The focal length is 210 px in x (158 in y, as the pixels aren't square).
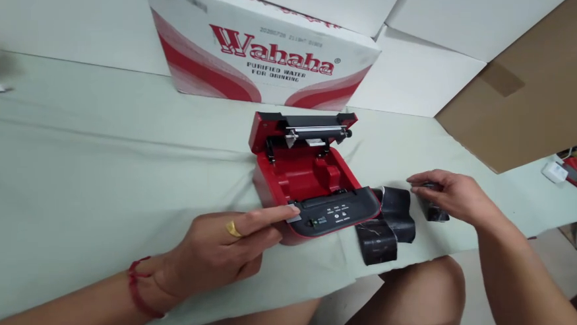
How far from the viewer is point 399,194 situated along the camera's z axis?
0.35 meters

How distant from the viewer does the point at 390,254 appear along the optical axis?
0.28 meters

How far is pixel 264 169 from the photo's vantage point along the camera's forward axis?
26.6 centimetres

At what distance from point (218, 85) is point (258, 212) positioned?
0.36 meters

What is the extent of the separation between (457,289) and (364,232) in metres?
0.20

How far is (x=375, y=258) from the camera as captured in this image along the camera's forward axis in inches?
10.92

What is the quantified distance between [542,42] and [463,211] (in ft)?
1.91

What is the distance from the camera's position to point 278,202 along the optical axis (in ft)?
0.79

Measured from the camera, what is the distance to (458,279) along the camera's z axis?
27.2cm

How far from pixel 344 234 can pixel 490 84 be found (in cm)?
62.7

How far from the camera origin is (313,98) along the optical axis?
1.552ft

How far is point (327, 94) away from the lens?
1.508 ft

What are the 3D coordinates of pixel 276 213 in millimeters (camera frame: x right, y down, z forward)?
(-10, 60, 192)

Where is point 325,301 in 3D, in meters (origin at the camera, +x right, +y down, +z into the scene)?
(0.117, 0.594, 0.630)

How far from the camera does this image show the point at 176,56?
38.1 centimetres

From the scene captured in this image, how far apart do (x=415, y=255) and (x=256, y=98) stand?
1.606 ft

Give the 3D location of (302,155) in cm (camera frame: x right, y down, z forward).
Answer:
(2.4, -1.5, 33.4)

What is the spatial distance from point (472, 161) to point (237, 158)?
641 mm
